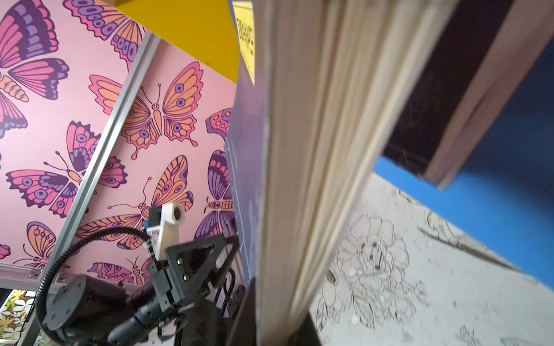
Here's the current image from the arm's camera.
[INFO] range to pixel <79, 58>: 484 mm
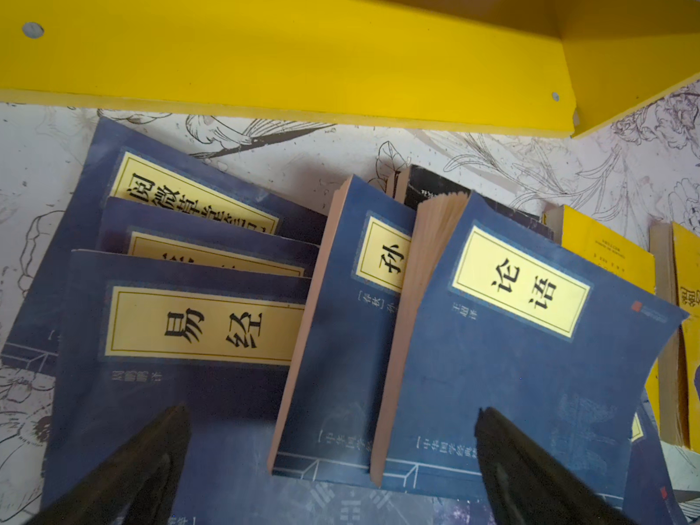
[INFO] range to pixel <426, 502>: 173 mm
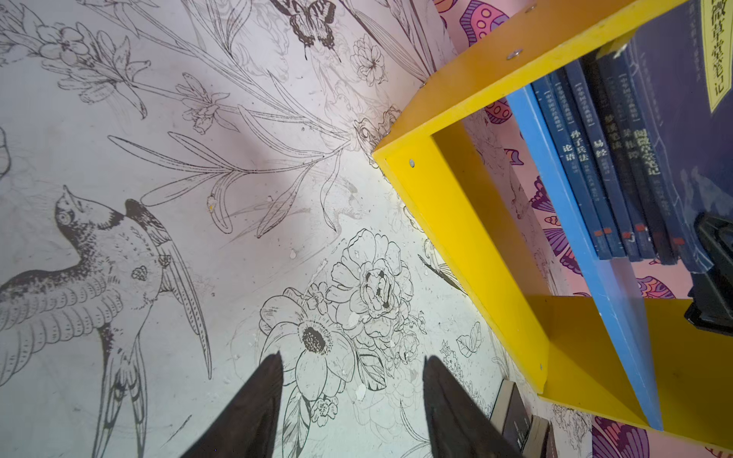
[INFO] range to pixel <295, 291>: 202 mm
